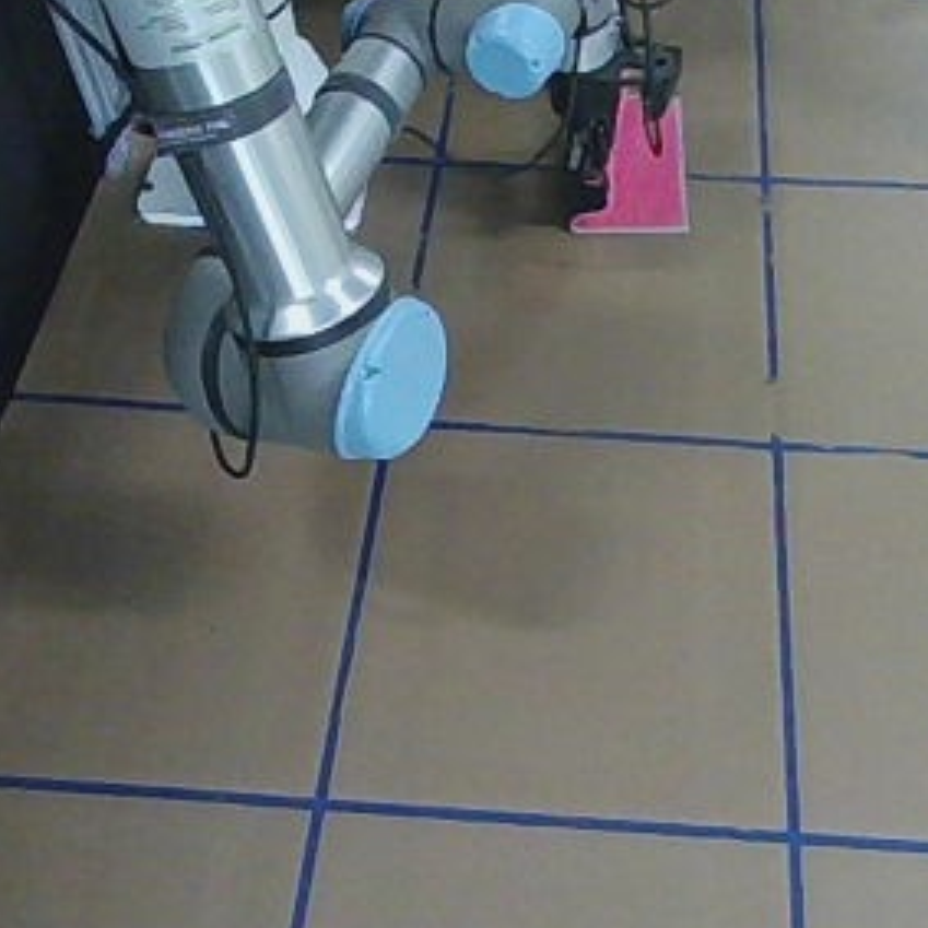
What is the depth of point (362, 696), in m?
1.083
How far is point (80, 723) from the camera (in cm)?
106.6
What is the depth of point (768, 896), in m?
0.980
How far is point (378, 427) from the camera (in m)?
0.831
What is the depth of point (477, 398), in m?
1.269
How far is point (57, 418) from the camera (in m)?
1.258
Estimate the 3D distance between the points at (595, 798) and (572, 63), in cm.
68.7
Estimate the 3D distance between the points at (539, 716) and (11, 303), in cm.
85.9
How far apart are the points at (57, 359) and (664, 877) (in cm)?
83.0
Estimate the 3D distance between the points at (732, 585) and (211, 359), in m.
0.534
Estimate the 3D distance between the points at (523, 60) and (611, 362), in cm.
37.1
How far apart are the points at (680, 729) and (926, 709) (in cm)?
22.0
